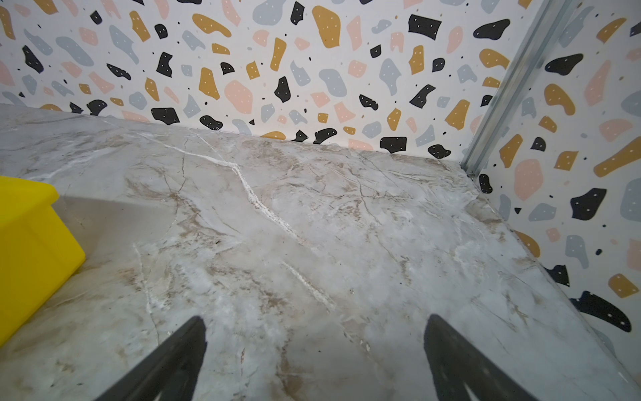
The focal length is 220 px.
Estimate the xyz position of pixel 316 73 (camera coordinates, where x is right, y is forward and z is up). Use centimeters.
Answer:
(0.2, 42.5, 22.0)

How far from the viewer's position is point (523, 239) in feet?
1.199

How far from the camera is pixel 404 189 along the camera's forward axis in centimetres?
36.3

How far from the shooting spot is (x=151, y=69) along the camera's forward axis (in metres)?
0.441

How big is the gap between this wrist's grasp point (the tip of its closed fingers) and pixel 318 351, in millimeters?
105

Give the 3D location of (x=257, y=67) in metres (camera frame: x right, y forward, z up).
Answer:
(-0.110, 0.427, 0.232)

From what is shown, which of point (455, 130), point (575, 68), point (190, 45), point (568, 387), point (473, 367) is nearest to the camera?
point (473, 367)

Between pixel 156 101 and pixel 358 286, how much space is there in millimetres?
531

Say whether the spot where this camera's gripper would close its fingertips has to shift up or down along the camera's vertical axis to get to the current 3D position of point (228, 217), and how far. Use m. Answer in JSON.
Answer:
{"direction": "up", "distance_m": 0.028}

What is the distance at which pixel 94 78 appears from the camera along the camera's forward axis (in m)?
0.457

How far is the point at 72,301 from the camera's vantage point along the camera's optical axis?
189 mm

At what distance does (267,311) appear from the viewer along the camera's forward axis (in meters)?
0.198

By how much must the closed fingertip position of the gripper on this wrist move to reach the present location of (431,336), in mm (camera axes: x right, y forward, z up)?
(47, -5, -1)

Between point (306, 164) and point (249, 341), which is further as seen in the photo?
point (306, 164)

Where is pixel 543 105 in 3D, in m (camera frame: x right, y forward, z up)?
(0.362, 0.357, 0.138)

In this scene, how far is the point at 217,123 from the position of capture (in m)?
0.494

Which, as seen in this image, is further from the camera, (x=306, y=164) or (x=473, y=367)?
(x=306, y=164)

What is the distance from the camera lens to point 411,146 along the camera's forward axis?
0.487 m

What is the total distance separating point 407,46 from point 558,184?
30.3cm

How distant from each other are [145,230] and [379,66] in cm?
43.1

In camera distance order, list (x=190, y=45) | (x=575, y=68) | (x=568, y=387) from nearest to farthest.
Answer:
(x=568, y=387), (x=575, y=68), (x=190, y=45)

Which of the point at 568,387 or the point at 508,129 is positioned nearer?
the point at 568,387

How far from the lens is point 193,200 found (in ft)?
0.975

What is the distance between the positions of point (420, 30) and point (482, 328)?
412 mm

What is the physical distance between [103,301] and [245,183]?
0.194m

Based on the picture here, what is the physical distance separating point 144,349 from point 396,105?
0.485 metres

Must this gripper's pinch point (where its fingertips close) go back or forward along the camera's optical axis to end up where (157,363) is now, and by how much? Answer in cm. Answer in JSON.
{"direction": "back", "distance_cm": 2.6}
